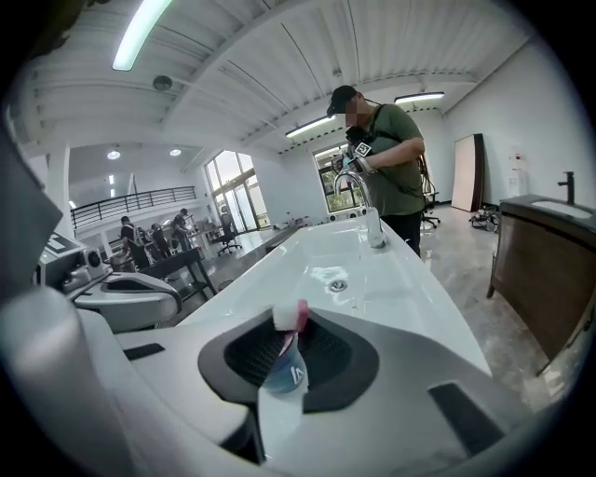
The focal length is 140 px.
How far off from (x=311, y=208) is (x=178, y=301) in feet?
15.608

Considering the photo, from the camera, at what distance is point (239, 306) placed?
0.365 metres

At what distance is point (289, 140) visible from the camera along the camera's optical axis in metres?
3.554

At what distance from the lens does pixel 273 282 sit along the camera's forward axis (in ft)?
1.679

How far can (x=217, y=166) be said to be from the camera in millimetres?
5953

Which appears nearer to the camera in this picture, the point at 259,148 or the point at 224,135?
the point at 224,135

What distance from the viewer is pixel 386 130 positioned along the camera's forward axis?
1.963 feet

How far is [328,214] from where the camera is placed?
454.5cm

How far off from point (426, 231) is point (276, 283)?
2902 millimetres

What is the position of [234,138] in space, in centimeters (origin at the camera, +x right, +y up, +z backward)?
(-139.2, 221.7, -259.7)

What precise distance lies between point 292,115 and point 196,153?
5862 millimetres

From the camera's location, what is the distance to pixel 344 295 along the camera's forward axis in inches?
17.96

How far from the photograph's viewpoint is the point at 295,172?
449.9cm

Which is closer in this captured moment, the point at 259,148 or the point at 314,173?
the point at 259,148

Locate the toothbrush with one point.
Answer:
[291, 317]

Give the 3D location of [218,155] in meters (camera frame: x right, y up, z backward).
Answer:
(-3.816, 4.036, -5.758)

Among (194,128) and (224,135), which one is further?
(224,135)

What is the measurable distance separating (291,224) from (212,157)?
5.372 meters
